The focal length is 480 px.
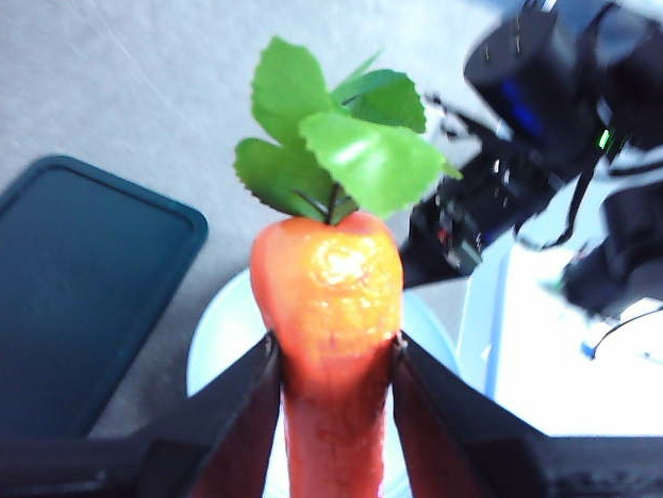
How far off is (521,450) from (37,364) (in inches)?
14.50

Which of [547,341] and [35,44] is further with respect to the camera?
[35,44]

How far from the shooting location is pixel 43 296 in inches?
14.55

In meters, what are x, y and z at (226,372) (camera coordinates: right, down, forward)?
(-0.023, 0.027, 0.104)

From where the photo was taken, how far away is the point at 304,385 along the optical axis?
11.9 centimetres

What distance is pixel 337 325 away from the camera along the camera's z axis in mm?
112

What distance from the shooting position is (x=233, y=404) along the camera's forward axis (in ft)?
0.298

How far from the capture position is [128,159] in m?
0.456

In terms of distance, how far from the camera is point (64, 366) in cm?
34.8

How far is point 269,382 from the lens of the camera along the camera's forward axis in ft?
0.379

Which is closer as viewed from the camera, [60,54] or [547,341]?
[547,341]

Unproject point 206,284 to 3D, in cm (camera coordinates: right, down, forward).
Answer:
(-10.5, 3.0, 40.8)

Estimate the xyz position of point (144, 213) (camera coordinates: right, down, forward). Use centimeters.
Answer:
(-16.3, -3.1, 42.5)

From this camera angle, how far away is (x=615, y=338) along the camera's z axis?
47.4cm

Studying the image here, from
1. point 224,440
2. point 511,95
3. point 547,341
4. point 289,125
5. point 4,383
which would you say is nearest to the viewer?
point 224,440

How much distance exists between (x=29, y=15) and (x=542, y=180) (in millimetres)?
548

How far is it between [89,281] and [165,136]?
16.9cm

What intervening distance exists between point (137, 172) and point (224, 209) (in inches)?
3.36

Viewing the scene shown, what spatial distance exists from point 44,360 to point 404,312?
0.284m

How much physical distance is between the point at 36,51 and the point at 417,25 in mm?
479

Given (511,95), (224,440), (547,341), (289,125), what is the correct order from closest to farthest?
(224,440) < (289,125) < (511,95) < (547,341)

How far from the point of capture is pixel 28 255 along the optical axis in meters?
0.383

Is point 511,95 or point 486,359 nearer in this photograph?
point 511,95
